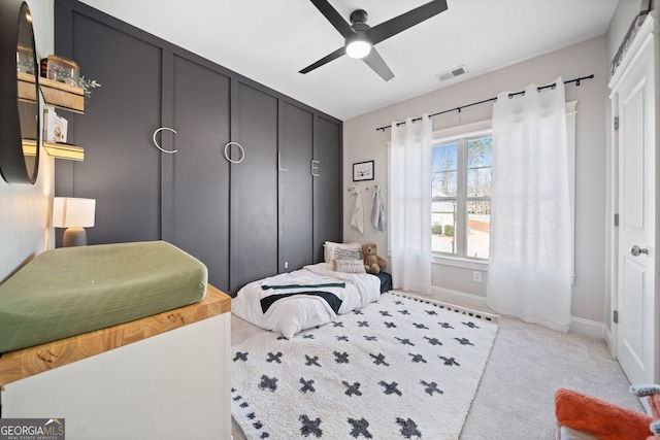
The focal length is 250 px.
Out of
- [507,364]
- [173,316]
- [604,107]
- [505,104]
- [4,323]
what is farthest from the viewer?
[505,104]

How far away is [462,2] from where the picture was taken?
6.20ft

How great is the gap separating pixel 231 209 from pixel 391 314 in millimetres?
2138

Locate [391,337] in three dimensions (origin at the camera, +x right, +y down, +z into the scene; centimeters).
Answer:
(55, 105, 218)

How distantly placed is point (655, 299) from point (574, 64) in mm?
2237

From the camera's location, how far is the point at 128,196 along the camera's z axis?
2158 mm

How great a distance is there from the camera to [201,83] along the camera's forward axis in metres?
2.59

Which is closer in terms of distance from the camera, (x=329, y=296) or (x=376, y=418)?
(x=376, y=418)

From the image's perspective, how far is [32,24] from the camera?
3.66 feet

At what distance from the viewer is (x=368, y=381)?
162 cm

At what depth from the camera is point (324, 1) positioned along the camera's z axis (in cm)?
161

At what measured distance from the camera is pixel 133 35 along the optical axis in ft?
7.02

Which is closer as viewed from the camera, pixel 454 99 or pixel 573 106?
pixel 573 106

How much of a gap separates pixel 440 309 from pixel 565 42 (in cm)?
290

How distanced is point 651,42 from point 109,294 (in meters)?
2.77

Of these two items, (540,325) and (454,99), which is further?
(454,99)

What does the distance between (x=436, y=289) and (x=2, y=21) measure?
3.79 meters

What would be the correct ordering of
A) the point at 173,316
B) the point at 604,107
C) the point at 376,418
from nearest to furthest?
the point at 173,316, the point at 376,418, the point at 604,107

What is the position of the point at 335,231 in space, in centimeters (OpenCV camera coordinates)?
(10, 20, 425)

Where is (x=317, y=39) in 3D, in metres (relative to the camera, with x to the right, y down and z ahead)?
(-0.12, -1.70, 2.31)

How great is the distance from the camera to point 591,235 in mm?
2289

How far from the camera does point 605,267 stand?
2207 millimetres

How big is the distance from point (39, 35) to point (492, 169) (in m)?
3.72
